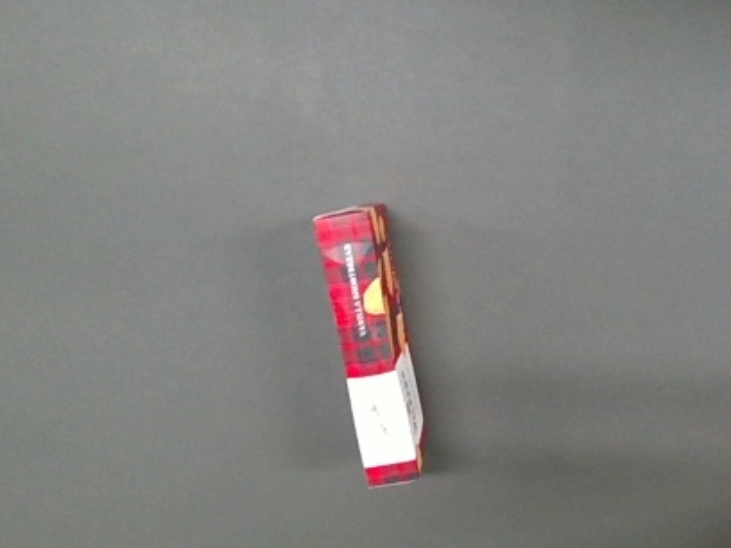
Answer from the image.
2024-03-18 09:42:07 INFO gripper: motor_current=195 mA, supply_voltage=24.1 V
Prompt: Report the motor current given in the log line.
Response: The motor current is 195 mA.

Prompt: depth from camera for the box located at (x=373, y=346)
No need to be exact.
Response: Roughly 52 centimeters.

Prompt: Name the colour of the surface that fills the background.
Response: The background surface is grey.

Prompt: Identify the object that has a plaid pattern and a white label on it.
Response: A box of vanilla shortbread

Prompt: The point at (x=34, y=416) is how far from the point at (x=447, y=360)? No need to be exact.
Response: 39 centimeters or so.

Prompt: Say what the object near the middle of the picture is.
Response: It is a small shortbread box.

